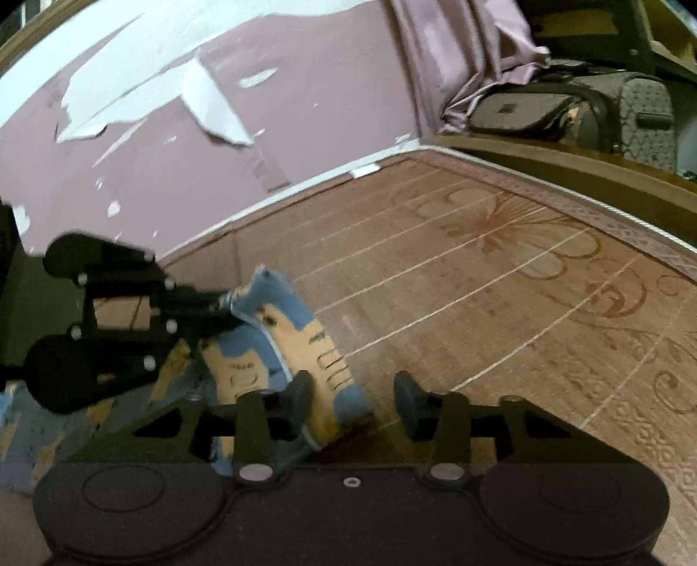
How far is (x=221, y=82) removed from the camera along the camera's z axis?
42.0 cm

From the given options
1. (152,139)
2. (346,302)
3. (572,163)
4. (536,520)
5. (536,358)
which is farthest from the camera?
(152,139)

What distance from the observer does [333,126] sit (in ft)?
1.71

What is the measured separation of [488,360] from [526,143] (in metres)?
0.34

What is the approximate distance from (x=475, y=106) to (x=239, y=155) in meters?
0.43

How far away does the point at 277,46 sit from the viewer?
42.1 centimetres

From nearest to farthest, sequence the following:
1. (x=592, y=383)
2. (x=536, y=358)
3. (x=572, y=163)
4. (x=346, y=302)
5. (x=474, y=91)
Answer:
(x=592, y=383), (x=536, y=358), (x=346, y=302), (x=572, y=163), (x=474, y=91)

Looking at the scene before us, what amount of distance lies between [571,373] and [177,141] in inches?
23.28

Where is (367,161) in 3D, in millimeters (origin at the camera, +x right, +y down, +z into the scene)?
(23, -247, 547)

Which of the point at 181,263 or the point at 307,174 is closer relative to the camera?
the point at 181,263

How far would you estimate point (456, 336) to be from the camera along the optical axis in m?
0.19

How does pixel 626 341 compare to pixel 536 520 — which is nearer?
pixel 536 520

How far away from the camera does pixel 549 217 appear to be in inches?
10.35

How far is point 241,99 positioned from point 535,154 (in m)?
0.46

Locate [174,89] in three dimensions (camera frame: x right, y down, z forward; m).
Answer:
(-0.299, -0.350, 0.395)

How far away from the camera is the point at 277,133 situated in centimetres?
49.6

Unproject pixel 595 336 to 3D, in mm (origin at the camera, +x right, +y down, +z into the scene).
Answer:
(143, 22, 153)

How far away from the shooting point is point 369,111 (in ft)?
1.73

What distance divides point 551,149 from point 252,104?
1.507 ft

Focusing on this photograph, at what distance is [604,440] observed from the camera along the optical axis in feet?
0.35

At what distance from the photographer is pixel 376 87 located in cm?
50.8

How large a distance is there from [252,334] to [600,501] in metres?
0.20
